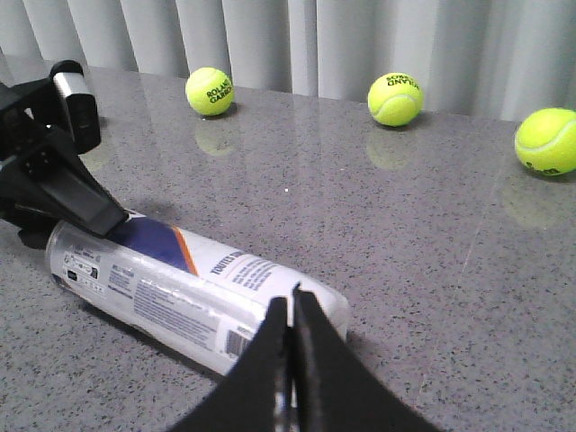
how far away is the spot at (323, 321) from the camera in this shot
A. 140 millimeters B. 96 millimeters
B

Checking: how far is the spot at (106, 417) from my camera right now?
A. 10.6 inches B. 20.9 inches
A

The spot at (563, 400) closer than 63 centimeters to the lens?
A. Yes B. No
A

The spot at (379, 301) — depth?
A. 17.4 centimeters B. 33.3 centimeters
B

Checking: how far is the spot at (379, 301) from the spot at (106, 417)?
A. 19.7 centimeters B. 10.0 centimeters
A

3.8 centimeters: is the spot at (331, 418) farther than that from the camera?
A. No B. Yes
B

